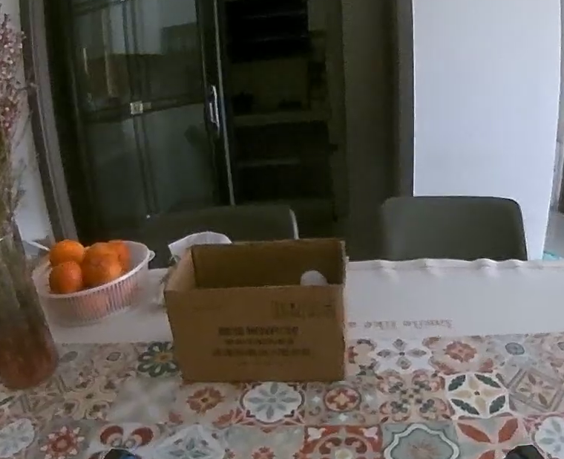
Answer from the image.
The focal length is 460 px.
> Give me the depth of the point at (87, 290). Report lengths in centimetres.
It's about 80.3 cm away.
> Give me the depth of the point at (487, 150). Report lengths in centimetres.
It's about 164.4 cm away.
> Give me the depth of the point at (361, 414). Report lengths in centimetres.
It's about 52.9 cm away.
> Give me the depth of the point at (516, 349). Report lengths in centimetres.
It's about 62.0 cm away.
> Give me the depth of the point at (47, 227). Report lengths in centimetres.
It's about 193.9 cm away.
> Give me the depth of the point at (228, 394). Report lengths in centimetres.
It's about 59.2 cm away.
